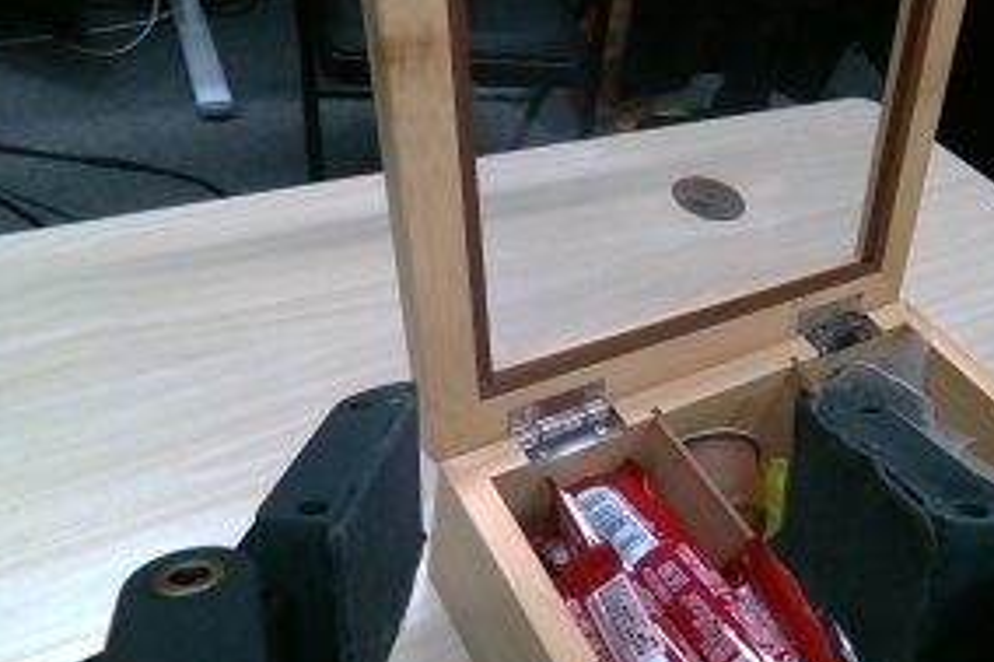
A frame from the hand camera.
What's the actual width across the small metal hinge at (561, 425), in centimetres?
1.9 centimetres
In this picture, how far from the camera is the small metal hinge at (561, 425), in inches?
Approximately 10.2 inches.
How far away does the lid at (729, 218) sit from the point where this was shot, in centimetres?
I'd estimate 28.0 centimetres.
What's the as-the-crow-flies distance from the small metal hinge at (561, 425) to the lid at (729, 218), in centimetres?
The distance is about 10.0 centimetres.
